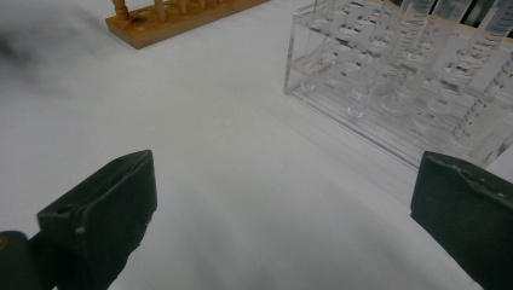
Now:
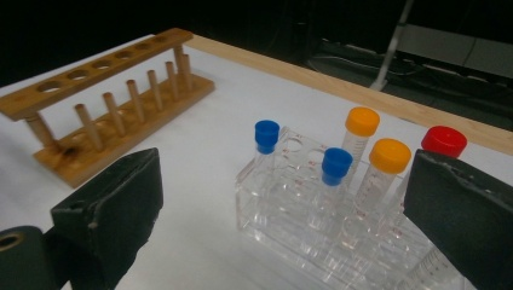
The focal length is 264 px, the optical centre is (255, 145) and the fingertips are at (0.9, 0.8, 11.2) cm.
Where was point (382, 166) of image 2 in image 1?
out of view
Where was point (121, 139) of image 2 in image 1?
[182, 17]
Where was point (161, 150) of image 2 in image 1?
[218, 34]
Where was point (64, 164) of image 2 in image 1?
[131, 27]
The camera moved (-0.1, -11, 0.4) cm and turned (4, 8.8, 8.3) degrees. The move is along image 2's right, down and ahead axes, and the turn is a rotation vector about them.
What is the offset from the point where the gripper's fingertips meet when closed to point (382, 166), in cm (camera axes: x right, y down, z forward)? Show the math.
In image 1: out of view, so can't triangulate
Estimated depth ~ 15.2 cm
Right of the camera = (x - centre x) * depth / focal length = (382 - 255) * 15.2 / 264 = 7.3 cm
Down from the camera = (y - centre y) * depth / focal length = (166 - 145) * 15.2 / 264 = 1.2 cm
Offset = (right, down, depth) - fingertips = (7.3, 1.2, 15.2) - (0.9, 0.8, 11.2) = (6.4, 0.4, 4.0) cm
Between the fingers? no
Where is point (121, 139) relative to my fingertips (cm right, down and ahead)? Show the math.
In image 1: (182, 17)
Lens distortion: small
Corrected for the turn = (182, 17) rotated by (-4, -8.8, -8.3) degrees = (122, 47)
Parallax in y = 47 - 139 = -92 px
Pixels from centre = 47 - 145 = -98 px
Depth = (focal length * move down - pixels from centre * move ahead) / parallax = (264 * (-11) - (-98) * 0.4) / (-92) = (-2904 - (-39.2)) / (-92) = -2864.8 / (-92) = 31.1 cm
Right of the camera = (x - centre x) * depth / focal length = (121 - 255) * 31.1 / 264 = -15.8 cm
Down from the camera = (y - centre y) * depth / focal length = (139 - 145) * 31.1 / 264 = -0.7 cm
Offset = (right, down, depth) - fingertips = (-15.8, -0.7, 31.1) - (0.9, 0.8, 11.2) = (-16.7, -1.5, 19.9) cm
Between the fingers? no
